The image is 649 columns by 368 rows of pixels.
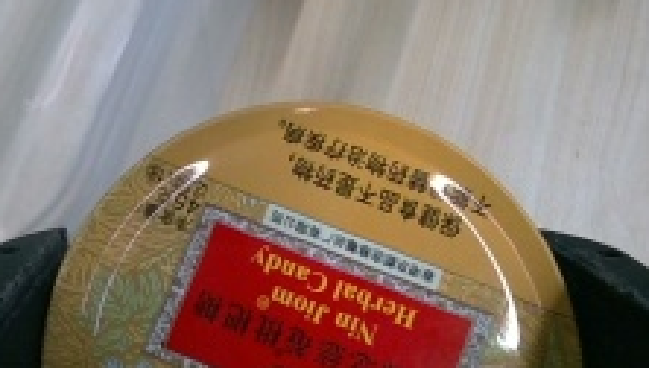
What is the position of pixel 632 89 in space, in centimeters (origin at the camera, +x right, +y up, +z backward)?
(11.6, 3.6, -26.1)

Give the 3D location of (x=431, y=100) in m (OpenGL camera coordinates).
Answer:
(0.039, 0.031, -0.253)

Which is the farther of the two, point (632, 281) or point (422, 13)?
point (422, 13)

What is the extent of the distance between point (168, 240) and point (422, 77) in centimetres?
19.3

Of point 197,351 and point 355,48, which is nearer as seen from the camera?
point 197,351

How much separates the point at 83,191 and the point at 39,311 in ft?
0.522

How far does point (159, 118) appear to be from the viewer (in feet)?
0.787

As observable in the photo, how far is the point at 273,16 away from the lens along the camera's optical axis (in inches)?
10.25

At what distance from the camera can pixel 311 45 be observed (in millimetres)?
257

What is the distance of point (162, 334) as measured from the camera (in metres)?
0.076

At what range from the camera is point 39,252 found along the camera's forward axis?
82mm

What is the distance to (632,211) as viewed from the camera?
243 millimetres

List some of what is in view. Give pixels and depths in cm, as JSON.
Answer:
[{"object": "round gold candy tin", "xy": [311, 351], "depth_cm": 7.7}]

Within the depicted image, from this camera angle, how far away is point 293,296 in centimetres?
7.9

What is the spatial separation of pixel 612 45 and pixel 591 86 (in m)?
0.021

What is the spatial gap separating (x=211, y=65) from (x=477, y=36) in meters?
0.106

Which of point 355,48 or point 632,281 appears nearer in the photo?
point 632,281

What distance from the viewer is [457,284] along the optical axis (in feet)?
0.266
